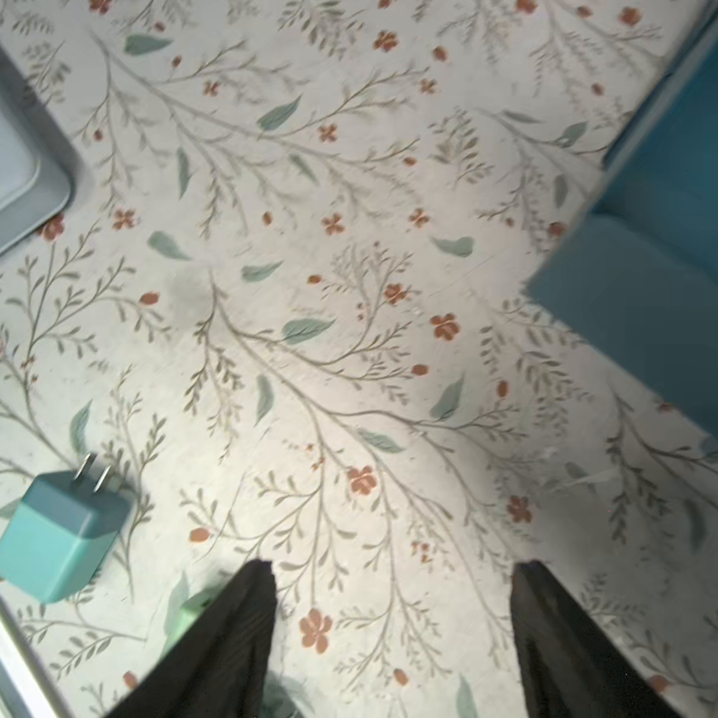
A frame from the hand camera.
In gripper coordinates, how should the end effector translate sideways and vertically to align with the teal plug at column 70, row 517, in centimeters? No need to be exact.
left 16 centimeters, then down 6 centimeters
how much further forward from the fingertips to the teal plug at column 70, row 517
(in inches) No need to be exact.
approx. 3 inches
